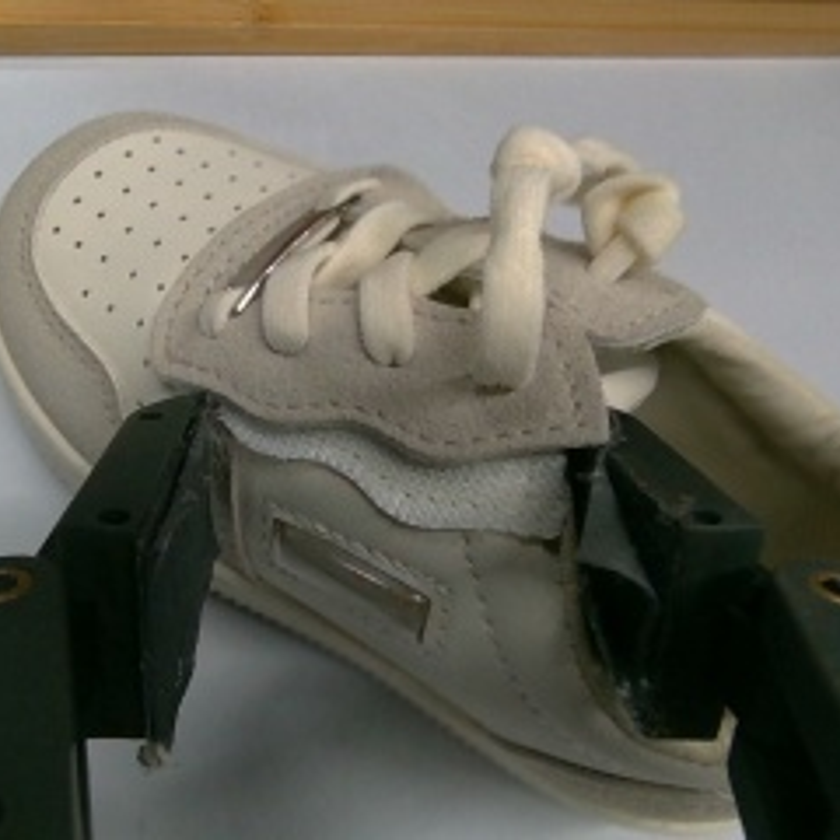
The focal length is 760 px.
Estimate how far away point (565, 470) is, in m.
0.09
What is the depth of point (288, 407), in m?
0.10
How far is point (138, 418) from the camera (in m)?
0.10
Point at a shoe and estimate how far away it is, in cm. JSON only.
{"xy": [421, 344], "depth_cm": 9.9}
